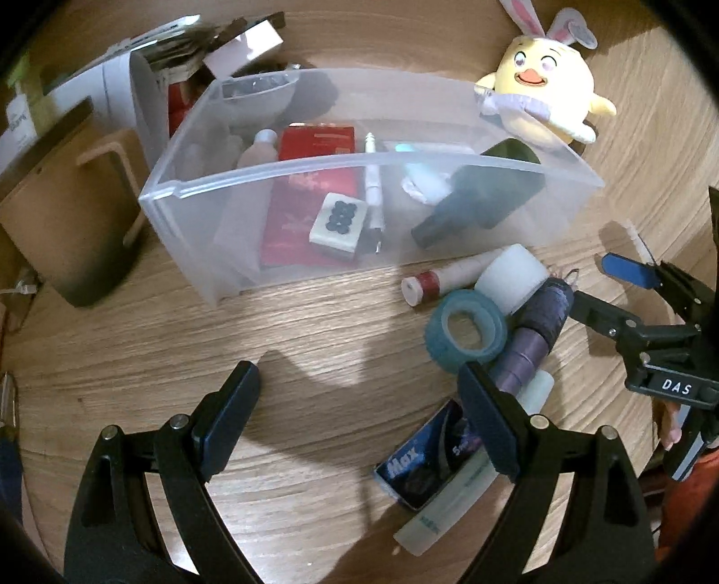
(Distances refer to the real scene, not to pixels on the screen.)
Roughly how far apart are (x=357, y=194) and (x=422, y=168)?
0.027m

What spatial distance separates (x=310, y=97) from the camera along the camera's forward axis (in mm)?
185

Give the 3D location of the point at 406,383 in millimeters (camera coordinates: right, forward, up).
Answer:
(22, 122, -43)

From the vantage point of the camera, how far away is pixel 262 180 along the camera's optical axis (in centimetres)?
8.1

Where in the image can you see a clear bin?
[382, 170]

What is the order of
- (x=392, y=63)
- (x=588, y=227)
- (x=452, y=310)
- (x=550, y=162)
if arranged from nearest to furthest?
(x=452, y=310), (x=550, y=162), (x=588, y=227), (x=392, y=63)

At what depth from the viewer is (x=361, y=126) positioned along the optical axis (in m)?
0.222

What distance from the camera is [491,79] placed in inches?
11.57

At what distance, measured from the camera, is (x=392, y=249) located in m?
0.142

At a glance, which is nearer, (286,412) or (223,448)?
(223,448)

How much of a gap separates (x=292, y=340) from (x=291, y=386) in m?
0.023

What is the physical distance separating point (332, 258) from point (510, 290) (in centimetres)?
8.8

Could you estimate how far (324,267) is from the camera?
140 mm

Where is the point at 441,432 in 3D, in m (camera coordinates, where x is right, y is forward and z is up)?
(0.035, 0.103, -0.061)

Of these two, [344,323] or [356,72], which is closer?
[344,323]

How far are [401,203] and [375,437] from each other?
0.101 m

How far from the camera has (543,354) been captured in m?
0.112

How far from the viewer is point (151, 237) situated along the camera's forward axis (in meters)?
0.156

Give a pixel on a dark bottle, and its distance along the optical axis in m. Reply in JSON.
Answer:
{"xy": [489, 192], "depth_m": 0.116}
